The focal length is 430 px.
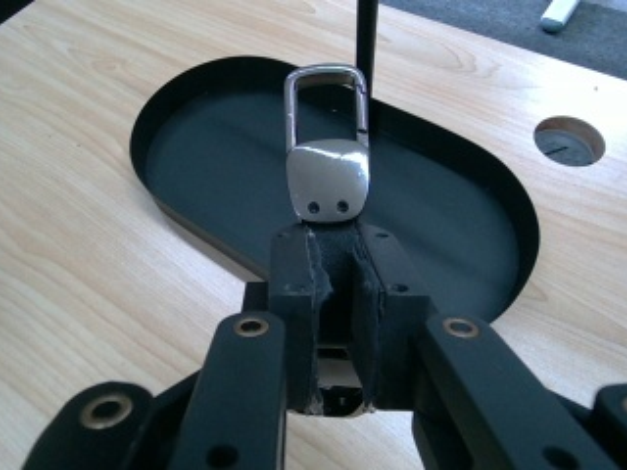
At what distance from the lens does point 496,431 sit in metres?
0.051

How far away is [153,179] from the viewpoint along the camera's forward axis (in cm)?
32.7

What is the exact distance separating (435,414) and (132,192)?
0.997 ft

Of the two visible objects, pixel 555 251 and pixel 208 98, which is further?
pixel 208 98

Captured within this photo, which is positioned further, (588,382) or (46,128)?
(46,128)

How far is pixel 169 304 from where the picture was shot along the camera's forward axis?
0.277 meters

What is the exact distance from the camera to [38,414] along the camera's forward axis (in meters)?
0.247

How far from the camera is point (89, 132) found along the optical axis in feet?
1.166

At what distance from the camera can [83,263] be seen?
0.967 feet

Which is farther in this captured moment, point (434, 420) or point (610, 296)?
point (610, 296)

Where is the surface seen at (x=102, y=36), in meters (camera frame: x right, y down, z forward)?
(-0.213, -0.202, 0.419)

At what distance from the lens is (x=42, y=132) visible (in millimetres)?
358

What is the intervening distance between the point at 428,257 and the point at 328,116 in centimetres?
14.3

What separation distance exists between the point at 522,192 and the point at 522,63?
161 mm

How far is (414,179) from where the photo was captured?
314 millimetres

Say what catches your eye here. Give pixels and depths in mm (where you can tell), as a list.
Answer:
- thin upright post [365, 38]: 252 mm
- black oval tray [202, 239]: 295 mm
- metal key-ring clip [328, 163]

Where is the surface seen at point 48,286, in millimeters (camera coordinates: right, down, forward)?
(-185, 36, 287)

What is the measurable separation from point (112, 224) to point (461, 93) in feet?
0.971
